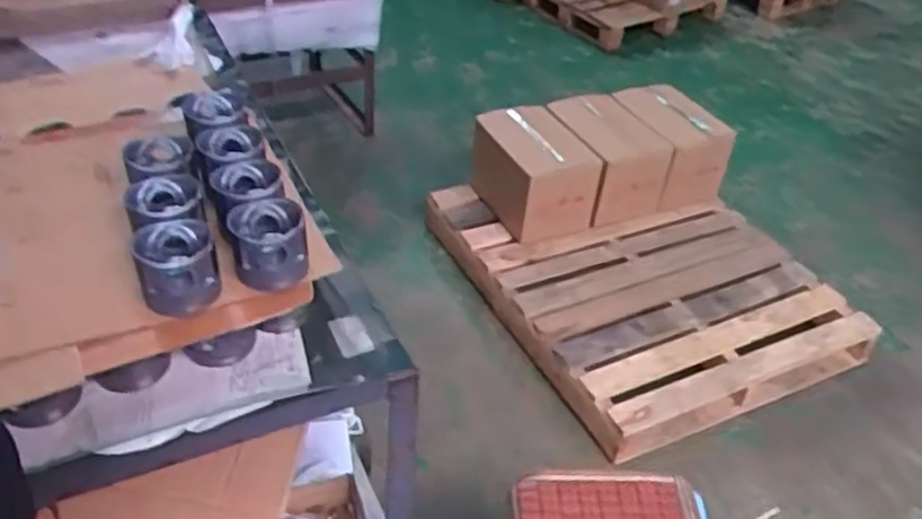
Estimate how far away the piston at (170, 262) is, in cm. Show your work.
Opposite edges: (175, 219), (175, 317)
True size ≈ 10.8 cm
Size in the image = 317 − 219 = 98 px
Focal length ≈ 800 px
Depth = focal length × true size ÷ size in the image = 800 × 10.8 ÷ 98 = 88.2 cm
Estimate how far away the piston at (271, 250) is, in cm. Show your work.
Opposite edges: (266, 198), (266, 291)
True size ≈ 10.7 cm
Size in the image = 291 − 198 = 93 px
Depth = focal length × true size ÷ size in the image = 800 × 10.7 ÷ 93 = 92.0 cm
